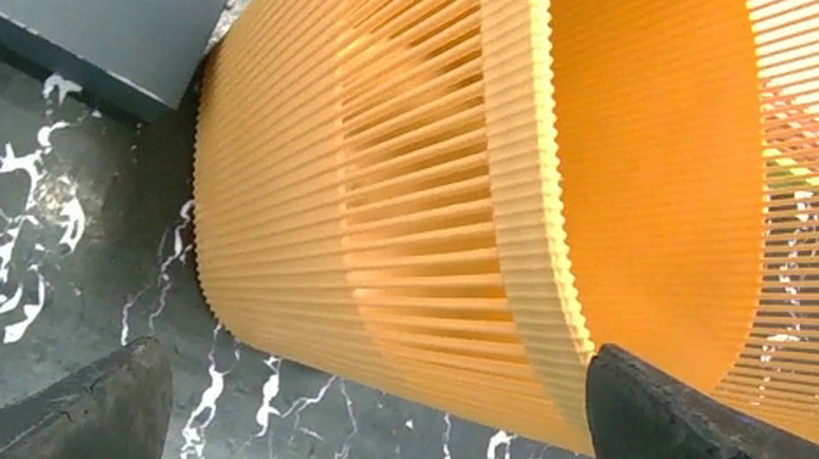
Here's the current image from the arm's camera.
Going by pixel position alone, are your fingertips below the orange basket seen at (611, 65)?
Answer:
yes
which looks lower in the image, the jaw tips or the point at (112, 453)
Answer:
the point at (112, 453)
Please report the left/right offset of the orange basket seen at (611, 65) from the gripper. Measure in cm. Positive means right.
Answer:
+12.3
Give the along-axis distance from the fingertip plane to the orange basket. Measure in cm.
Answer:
26.2
